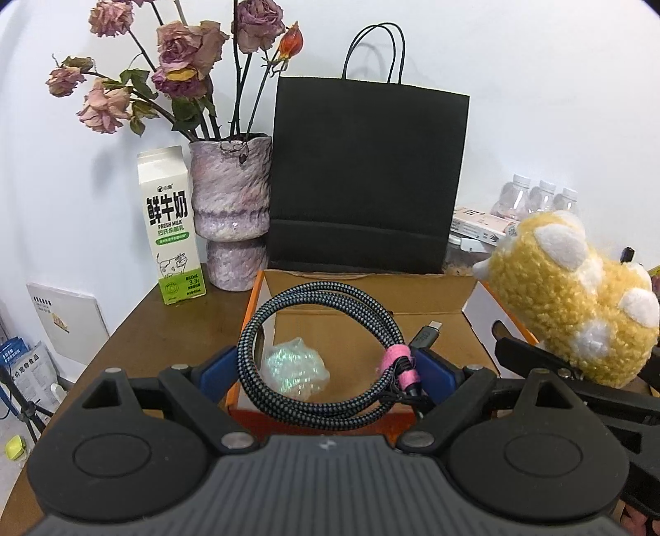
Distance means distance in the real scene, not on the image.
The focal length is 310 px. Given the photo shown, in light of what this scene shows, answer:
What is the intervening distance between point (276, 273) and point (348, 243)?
10.8 centimetres

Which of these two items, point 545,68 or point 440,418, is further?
point 545,68

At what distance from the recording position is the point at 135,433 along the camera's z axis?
0.052 metres

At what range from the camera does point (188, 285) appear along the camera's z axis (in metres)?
0.446

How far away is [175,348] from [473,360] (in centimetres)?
39.5

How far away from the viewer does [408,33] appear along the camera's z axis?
0.366 metres

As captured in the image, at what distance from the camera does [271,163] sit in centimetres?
41.9

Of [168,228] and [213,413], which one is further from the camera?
[168,228]

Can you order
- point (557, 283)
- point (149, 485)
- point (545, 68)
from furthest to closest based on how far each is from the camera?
point (545, 68) → point (557, 283) → point (149, 485)

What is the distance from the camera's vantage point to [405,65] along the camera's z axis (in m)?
0.397

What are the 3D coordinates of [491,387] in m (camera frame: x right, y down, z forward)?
(0.050, 0.035, 0.081)

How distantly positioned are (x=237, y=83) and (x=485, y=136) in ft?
1.303

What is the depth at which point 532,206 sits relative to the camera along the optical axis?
0.464 meters

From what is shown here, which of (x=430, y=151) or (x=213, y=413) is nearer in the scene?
(x=213, y=413)

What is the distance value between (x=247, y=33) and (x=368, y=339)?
403 millimetres

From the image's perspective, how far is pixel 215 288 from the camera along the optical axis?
1.605 feet

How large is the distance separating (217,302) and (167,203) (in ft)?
0.558

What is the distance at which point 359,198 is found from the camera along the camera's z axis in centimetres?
40.1

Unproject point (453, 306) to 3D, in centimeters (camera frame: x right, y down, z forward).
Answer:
(19.7, 4.8, 45.3)

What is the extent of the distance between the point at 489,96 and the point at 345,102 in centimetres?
26.7

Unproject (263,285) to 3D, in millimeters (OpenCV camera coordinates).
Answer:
(-84, 13, 393)

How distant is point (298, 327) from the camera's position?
415 mm

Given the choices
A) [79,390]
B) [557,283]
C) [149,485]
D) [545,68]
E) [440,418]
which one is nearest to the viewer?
[149,485]
